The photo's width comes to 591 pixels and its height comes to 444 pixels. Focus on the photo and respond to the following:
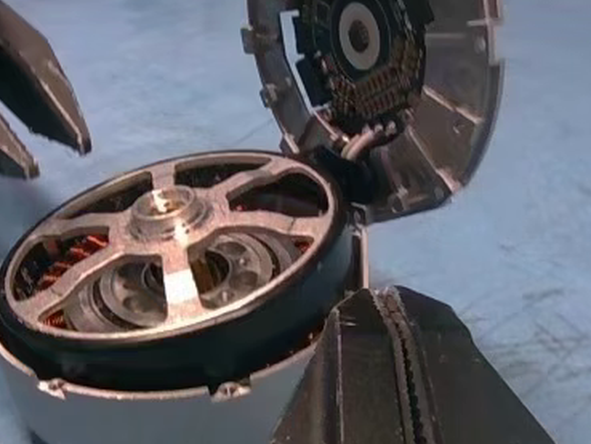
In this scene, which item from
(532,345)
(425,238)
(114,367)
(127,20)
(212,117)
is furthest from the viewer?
(127,20)

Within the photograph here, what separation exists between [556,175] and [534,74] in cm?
10.3

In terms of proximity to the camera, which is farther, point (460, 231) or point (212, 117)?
point (212, 117)

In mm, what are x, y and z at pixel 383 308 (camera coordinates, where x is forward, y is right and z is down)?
(88, 12, 12)

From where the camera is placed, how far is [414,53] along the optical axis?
14.5cm

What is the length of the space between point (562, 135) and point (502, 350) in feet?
0.458

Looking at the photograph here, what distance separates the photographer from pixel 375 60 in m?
0.159

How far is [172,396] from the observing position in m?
0.125

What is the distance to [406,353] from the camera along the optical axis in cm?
7.7

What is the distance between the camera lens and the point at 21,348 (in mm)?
138

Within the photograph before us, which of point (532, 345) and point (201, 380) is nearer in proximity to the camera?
point (201, 380)

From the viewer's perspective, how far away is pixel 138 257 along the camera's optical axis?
14.8 centimetres

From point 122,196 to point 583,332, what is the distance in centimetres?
13.8

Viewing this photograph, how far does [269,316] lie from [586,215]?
153mm

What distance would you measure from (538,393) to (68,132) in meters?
0.154

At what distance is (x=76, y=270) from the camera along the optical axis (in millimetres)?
150

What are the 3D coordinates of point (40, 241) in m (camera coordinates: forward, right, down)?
(0.162, -0.065, 0.005)

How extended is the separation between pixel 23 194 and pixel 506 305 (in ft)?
0.615

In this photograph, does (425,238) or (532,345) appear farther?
(425,238)

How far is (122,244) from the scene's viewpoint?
153 millimetres

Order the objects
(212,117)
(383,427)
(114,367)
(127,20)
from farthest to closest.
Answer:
(127,20)
(212,117)
(114,367)
(383,427)

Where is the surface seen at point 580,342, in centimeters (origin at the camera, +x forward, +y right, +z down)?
(17.9, 8.1, 3.4)

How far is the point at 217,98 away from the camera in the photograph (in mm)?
328
